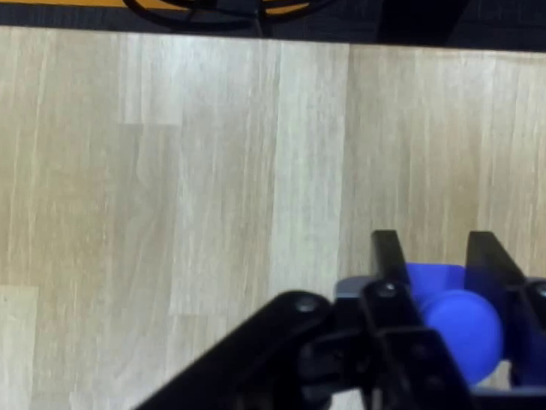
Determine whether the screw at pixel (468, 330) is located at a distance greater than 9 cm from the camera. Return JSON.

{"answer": true}

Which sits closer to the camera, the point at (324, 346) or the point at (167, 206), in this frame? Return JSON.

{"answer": "point at (324, 346)"}

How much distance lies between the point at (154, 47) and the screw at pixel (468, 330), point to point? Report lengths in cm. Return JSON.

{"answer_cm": 17.3}

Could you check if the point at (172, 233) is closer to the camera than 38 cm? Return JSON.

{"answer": true}

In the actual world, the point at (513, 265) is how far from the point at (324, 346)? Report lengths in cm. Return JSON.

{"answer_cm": 5.7}

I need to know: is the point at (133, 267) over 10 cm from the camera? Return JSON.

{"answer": true}

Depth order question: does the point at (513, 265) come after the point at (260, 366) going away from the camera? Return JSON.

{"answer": true}

